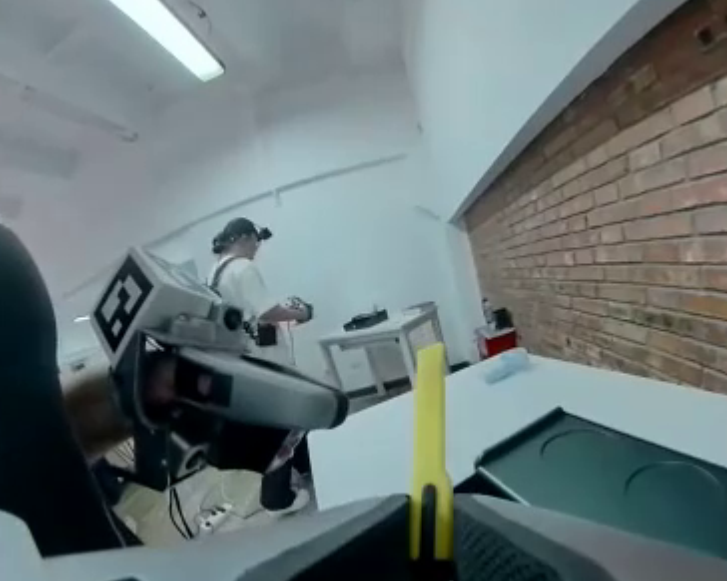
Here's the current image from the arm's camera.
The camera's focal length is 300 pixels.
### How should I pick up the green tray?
Grip it by opposite edges and keep it level as you lift.

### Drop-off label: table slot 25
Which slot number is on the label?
Slot 25

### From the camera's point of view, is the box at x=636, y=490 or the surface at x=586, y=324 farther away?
The surface at x=586, y=324 is the more distant one.

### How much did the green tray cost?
Can't tell from the photo.

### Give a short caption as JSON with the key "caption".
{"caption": "A workroom with white tables, a brick wall and a person in a cap"}

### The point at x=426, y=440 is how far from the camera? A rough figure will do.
107 millimeters from the camera.

